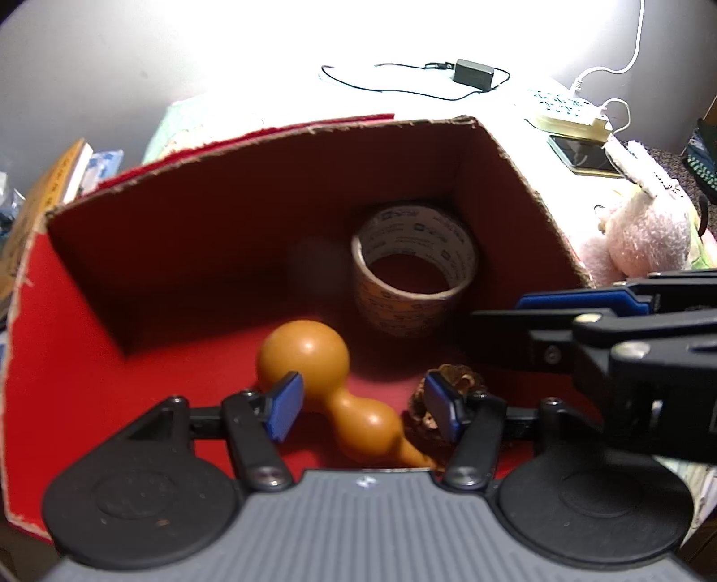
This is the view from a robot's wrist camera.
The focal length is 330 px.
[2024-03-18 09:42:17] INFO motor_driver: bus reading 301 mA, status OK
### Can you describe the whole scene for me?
A gripper with black and blue parts is held over an open box with a red inside, which has a few objects lying in it. Behind the box is a pale surface with some cables and electronics, and a plush toy sits off to the right.

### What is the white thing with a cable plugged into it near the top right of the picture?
It looks like a white power strip.

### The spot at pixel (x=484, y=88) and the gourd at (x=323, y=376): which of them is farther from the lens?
spot at pixel (x=484, y=88)

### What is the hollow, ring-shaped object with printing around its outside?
It looks like a roll of tape.

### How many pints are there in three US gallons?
There are 24 US pints in three US gallons.

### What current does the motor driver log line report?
The log line reports a current of 301 mA.

